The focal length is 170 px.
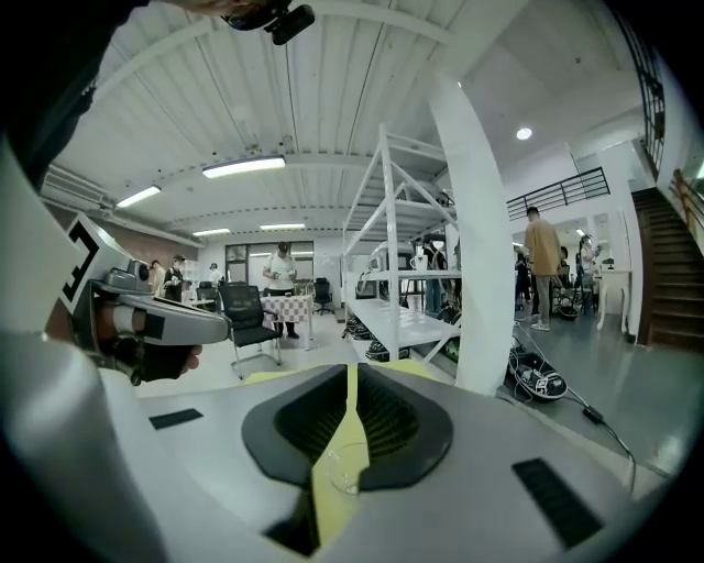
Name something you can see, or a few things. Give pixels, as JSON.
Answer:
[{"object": "cup", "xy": [343, 466]}]

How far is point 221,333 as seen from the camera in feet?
0.416

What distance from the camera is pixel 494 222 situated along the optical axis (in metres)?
0.709

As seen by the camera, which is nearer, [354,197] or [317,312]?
[354,197]

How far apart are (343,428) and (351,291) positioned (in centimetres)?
504.5

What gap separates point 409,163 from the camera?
3.471 feet

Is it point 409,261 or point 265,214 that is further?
point 265,214

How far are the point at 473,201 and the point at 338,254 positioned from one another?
4.605m

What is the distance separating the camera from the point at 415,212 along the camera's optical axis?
1.041 m

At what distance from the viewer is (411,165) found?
108.2 cm

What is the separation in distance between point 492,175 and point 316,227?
471.5cm

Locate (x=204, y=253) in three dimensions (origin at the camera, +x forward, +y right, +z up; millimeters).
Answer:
(4379, -4907, 916)

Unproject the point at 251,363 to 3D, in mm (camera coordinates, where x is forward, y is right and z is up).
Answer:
(1770, -1267, -1033)

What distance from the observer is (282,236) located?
4.842 metres

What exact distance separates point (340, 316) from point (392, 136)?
4018 mm

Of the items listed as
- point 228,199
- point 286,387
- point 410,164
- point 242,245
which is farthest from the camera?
point 242,245

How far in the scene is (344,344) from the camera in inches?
99.42

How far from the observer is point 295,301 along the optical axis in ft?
7.344
